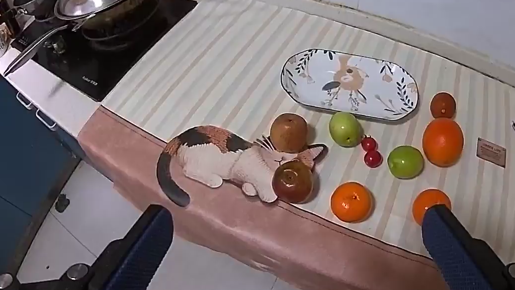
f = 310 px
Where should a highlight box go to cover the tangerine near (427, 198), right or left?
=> Right
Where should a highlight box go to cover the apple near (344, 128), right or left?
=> Right
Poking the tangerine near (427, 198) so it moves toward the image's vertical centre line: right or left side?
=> Right
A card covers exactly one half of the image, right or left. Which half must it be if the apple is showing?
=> Left
